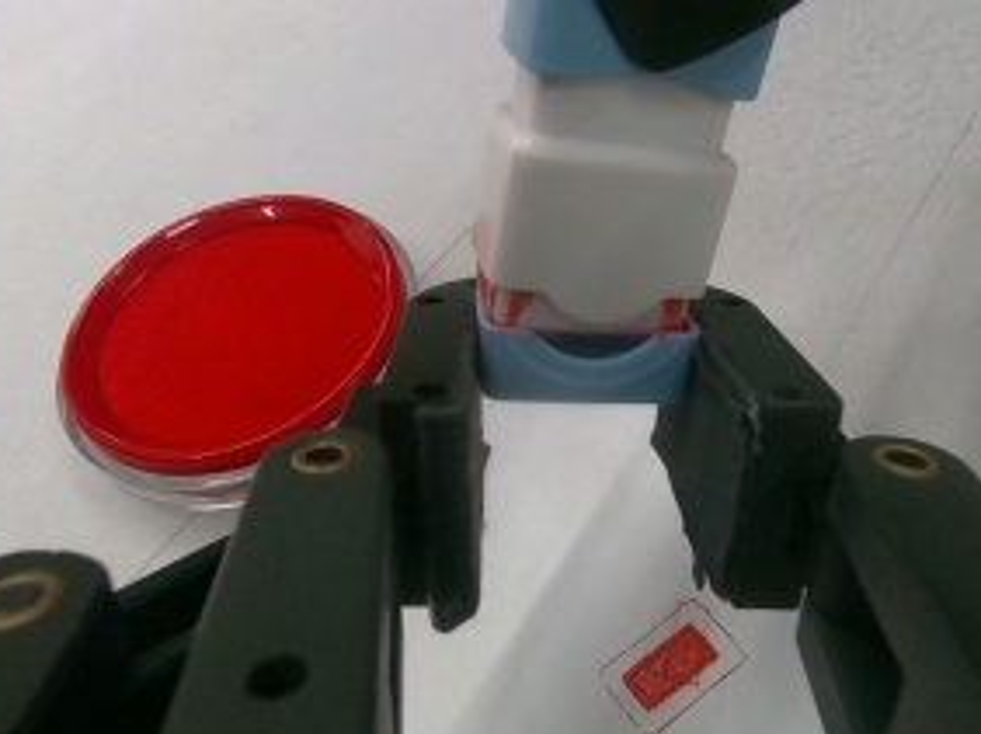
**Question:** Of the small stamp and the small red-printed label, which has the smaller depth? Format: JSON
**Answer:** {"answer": "small stamp"}

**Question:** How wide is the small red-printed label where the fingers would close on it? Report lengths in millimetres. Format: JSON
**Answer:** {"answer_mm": 13}

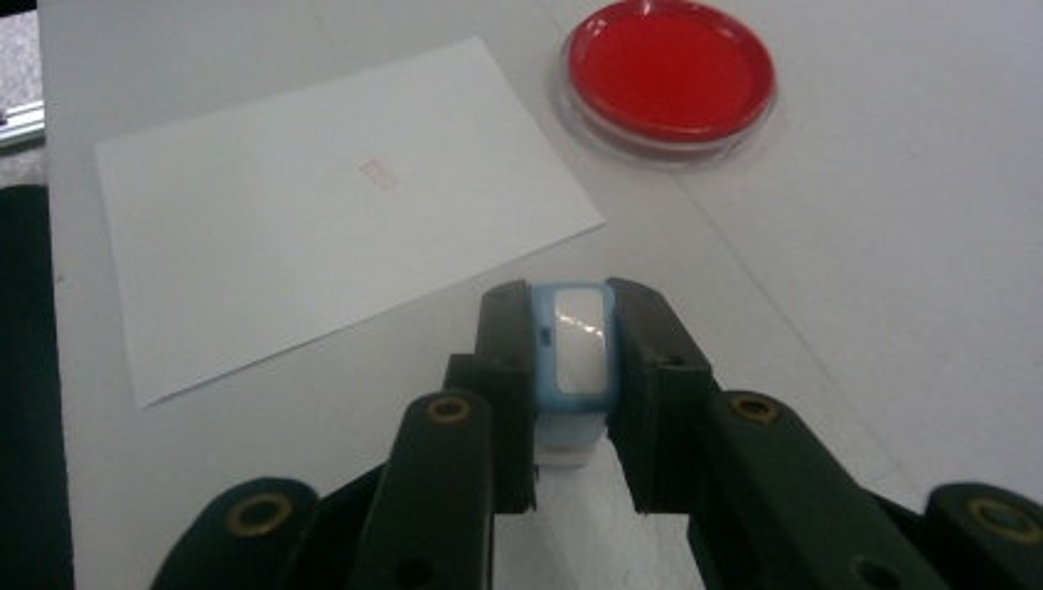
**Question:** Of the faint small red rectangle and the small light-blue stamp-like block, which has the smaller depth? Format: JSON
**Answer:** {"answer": "small light-blue stamp-like block"}

